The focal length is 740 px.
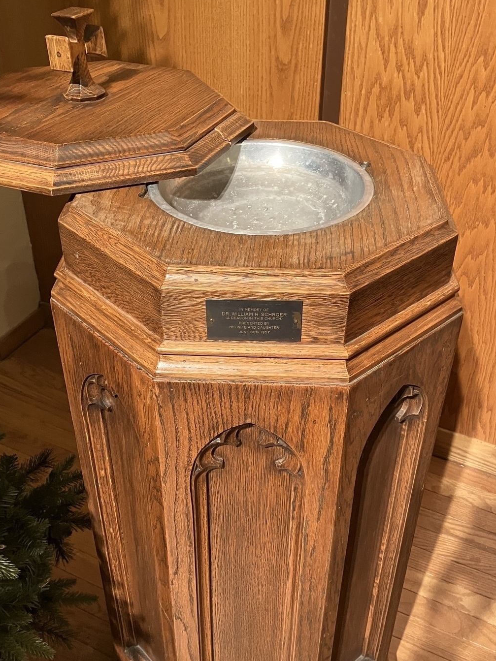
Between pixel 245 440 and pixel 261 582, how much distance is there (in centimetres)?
25

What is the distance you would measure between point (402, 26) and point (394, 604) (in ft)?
3.24

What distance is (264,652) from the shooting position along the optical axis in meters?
1.04

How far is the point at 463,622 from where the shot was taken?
148 centimetres

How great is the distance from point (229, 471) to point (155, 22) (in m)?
1.04

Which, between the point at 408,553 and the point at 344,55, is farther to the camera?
the point at 344,55

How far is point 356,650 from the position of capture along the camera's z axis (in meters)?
1.16

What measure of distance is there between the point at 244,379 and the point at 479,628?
102 centimetres

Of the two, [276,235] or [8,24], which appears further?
[8,24]

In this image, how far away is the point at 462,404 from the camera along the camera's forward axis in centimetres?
172

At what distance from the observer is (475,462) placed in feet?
5.86

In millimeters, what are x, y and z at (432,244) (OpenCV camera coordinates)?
(199, -93, 806)

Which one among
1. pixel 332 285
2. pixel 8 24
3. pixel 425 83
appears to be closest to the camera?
pixel 332 285

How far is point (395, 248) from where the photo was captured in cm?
78

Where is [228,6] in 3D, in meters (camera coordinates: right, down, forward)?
(-0.04, -0.61, 1.43)

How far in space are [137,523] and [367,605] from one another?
38 cm

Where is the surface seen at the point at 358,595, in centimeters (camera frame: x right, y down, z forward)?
(16, 39, 107)

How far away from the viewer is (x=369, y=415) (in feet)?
2.68

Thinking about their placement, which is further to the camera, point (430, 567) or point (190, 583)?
point (430, 567)

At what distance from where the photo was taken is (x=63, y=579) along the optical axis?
3.72 feet

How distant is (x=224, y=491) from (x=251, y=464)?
5cm

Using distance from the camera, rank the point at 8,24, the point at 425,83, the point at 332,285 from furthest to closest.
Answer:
the point at 8,24, the point at 425,83, the point at 332,285

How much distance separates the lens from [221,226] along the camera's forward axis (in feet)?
3.06
